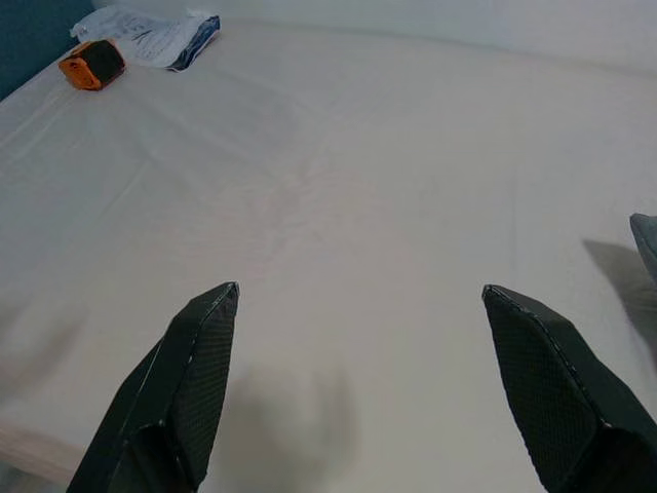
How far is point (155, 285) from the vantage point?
1.416ft

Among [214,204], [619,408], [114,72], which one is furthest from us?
[114,72]

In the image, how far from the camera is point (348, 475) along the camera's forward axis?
31.1cm

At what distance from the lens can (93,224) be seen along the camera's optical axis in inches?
20.18

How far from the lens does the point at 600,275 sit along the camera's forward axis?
422 mm

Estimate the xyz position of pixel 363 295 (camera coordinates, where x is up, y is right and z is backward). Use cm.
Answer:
(-5.2, 3.7, -40.9)

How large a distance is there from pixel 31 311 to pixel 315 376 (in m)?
0.309

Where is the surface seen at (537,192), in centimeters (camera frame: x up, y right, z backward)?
(6.0, 25.6, -50.5)

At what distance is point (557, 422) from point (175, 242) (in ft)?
1.473

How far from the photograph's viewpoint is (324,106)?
64.5cm

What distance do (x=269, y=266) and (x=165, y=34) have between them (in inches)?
25.83

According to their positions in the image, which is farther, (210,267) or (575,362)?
(210,267)

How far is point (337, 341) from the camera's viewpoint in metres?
0.378

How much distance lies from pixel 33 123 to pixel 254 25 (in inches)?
17.58

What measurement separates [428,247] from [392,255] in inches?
1.62

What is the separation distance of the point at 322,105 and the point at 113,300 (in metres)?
0.409

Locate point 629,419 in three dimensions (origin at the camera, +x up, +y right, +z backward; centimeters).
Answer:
(-2.8, 4.8, -6.6)

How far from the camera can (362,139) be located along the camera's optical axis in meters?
0.581

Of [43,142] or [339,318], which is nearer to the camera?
[339,318]

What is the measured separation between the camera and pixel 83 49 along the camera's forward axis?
738 millimetres

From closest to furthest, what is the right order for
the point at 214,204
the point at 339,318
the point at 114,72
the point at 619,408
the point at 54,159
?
the point at 619,408, the point at 339,318, the point at 214,204, the point at 54,159, the point at 114,72

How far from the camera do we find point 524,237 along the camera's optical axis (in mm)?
456

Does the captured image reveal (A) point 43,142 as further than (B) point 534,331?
Yes
